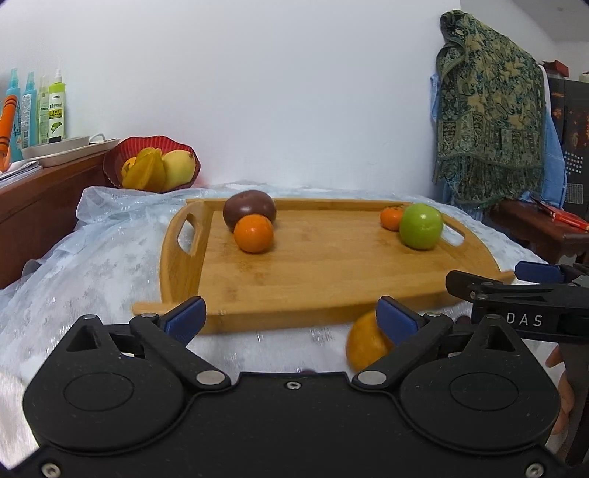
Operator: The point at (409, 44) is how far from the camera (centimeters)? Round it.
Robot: 64 cm.
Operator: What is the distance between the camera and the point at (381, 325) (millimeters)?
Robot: 129 mm.
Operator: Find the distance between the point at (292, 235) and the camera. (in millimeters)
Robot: 344 mm.
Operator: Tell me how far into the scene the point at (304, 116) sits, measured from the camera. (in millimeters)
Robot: 689 mm.
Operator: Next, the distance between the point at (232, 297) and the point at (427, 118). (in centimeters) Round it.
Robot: 83 cm.
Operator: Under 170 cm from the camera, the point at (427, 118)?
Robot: Yep.
